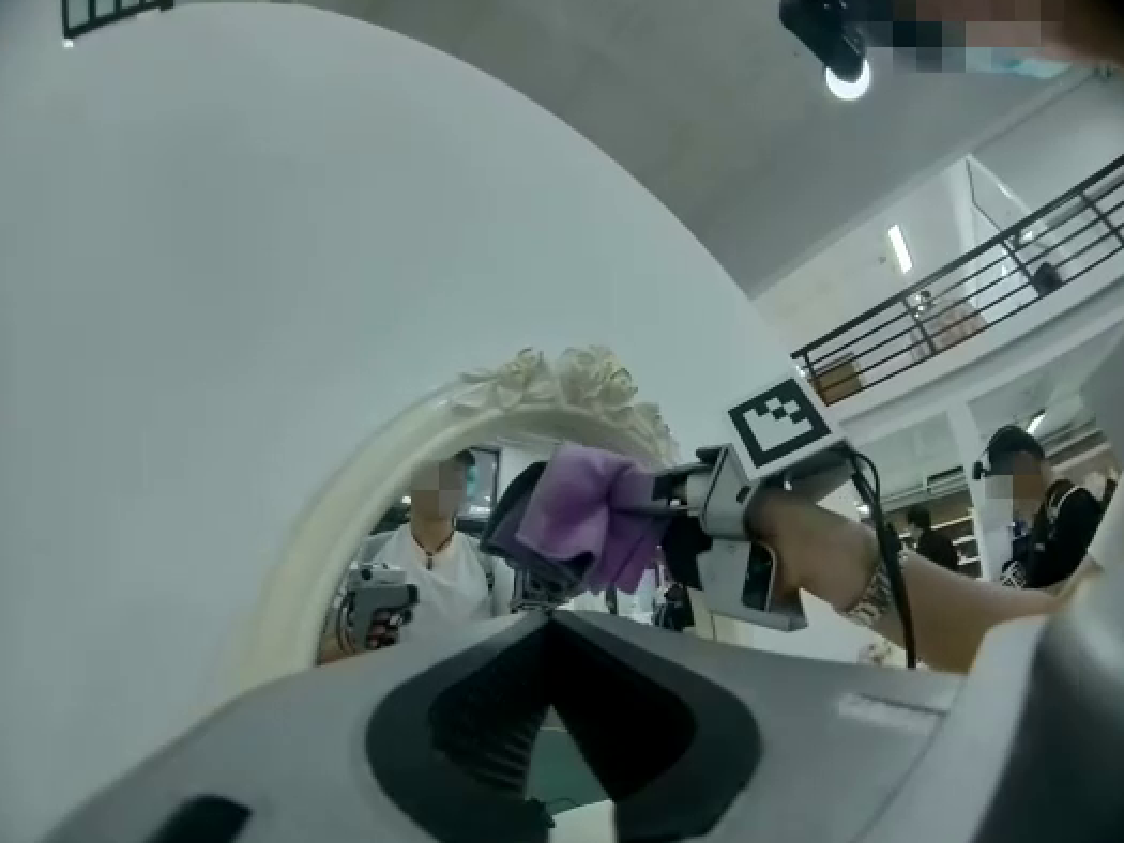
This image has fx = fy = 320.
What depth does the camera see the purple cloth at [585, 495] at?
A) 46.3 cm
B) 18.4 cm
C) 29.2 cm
C)

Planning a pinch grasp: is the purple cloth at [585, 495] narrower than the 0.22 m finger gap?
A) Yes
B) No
A)

